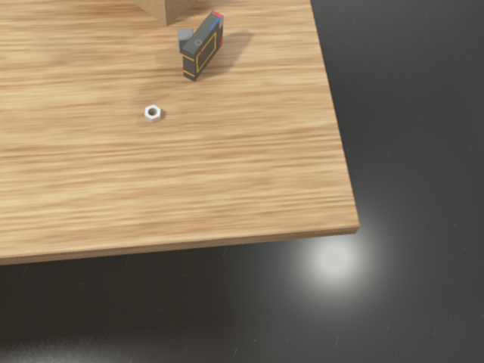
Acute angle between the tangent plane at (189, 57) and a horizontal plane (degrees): 90 degrees
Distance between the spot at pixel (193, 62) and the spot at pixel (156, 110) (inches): 3.1in
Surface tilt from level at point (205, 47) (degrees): 90 degrees
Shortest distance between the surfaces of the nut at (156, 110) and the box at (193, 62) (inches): 2.6in
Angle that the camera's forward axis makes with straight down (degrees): 26 degrees
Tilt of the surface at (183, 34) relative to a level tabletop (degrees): 1 degree
